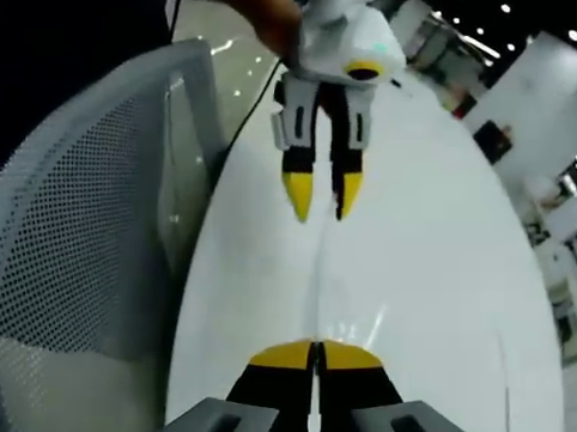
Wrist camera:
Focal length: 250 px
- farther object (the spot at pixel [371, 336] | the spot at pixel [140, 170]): The spot at pixel [371, 336]
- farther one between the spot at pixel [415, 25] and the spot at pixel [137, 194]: The spot at pixel [415, 25]
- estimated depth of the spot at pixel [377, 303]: 29.8 cm
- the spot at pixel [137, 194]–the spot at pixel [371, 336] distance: 30.5 cm
